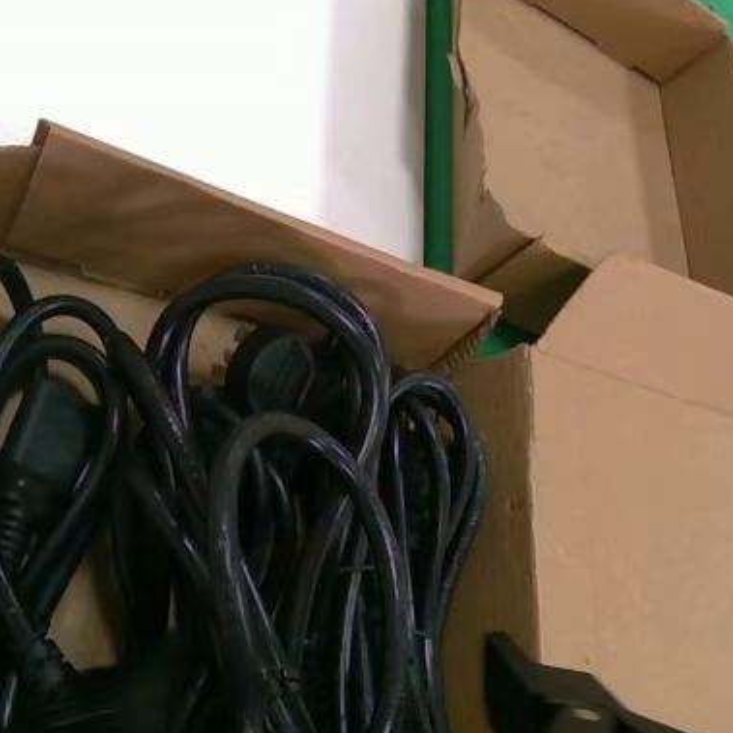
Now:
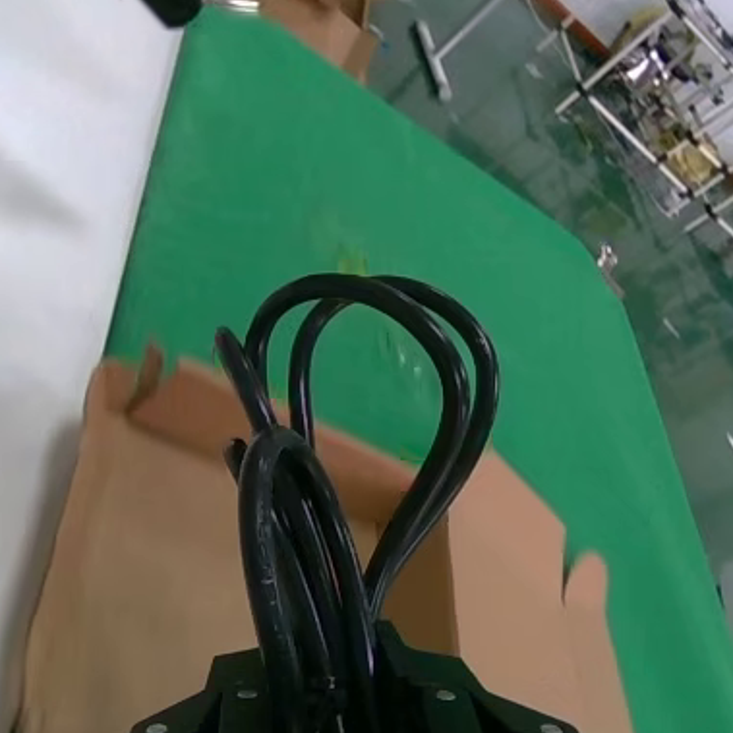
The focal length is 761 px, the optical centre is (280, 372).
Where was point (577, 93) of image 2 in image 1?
out of view
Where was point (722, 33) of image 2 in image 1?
out of view
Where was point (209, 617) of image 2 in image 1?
[544, 113]
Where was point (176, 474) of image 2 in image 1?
[504, 9]
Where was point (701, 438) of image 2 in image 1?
out of view
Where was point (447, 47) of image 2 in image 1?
out of view
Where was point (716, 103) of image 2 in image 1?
out of view
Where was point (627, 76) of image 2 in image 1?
out of view
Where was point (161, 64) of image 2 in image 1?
out of view
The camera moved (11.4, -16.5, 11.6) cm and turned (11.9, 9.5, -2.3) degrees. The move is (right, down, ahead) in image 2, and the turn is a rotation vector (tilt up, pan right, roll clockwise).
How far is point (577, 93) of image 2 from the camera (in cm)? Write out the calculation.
Same point in image 1: out of view, so can't triangulate
Depth ≈ 421.2 cm
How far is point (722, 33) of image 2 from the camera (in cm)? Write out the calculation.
Same point in image 1: out of view, so can't triangulate
Depth ≈ 368.7 cm
